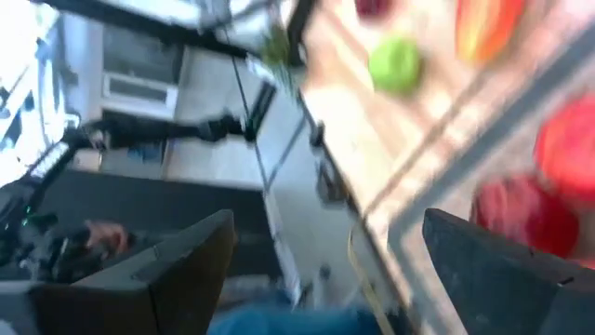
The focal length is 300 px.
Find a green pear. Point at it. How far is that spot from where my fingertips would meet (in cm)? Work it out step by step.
Where the fingertips would meet: pixel (327, 220), depth ≈ 10.9 cm
Green pear: pixel (395, 59), depth ≈ 38.7 cm
Ahead = object depth − fingertip depth = 38.7 − 10.9 = 27.8 cm
Right of the fingertips ≈ 11.5 cm
Down from the fingertips ≈ -16.1 cm
Straight-line distance = √(ahead² + right² + down²) = √(27.8² + 11.5² + (-16.1)²) = 34.1 cm
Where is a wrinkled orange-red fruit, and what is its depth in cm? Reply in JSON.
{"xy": [488, 18], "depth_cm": 29.0}
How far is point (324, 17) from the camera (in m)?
0.661
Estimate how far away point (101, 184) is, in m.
2.170
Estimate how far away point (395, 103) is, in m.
0.454
